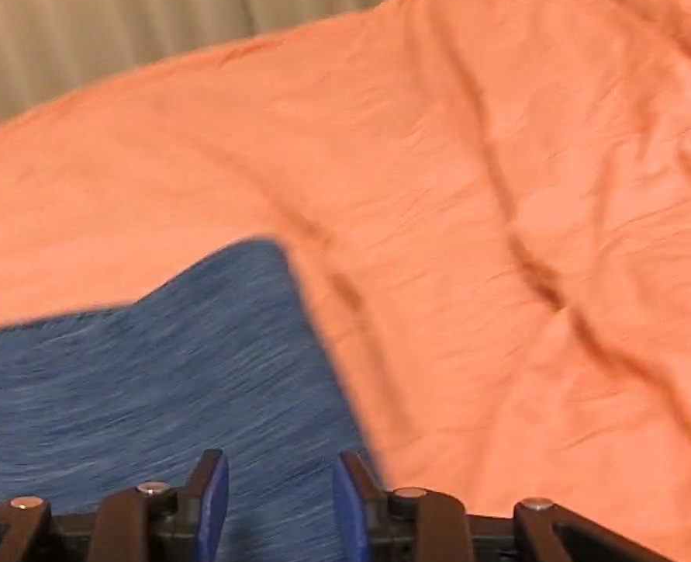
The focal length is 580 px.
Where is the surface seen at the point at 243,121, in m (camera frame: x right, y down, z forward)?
(-0.111, -0.178, 0.615)

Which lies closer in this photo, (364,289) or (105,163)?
(364,289)

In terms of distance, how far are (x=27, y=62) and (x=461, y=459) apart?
150.4 cm

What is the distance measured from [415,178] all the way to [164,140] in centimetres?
30.9

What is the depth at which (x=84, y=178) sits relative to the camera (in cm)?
56.6

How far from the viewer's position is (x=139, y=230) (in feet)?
1.486

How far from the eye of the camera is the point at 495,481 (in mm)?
206

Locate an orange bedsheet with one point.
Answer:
[521,238]

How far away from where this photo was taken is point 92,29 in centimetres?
128.0

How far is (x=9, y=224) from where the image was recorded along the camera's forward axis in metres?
0.508

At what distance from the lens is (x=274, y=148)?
1.776ft

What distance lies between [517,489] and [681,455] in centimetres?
7.2

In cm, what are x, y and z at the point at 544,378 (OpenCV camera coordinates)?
(9.0, 4.2, 24.6)

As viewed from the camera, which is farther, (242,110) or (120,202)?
(242,110)

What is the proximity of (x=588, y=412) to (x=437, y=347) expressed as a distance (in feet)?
0.278

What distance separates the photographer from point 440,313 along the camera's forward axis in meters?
0.307

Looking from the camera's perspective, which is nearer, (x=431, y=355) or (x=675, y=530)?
(x=675, y=530)

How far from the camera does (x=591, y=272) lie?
29.5 cm
